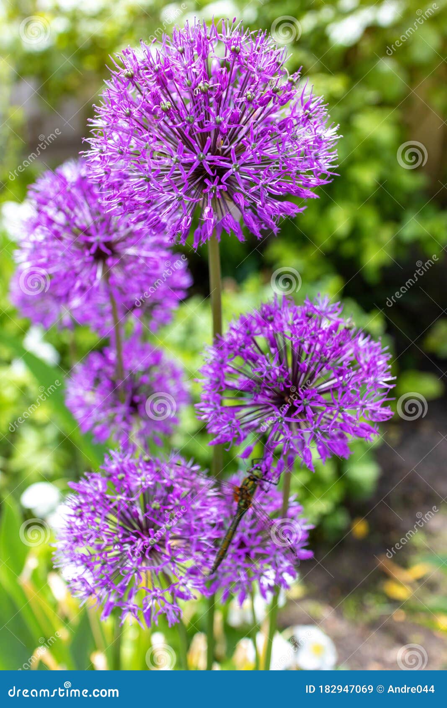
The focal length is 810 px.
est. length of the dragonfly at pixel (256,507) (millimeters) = 56
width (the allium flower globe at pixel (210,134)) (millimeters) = 107
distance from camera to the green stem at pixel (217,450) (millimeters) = 406
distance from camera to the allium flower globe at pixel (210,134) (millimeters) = 361
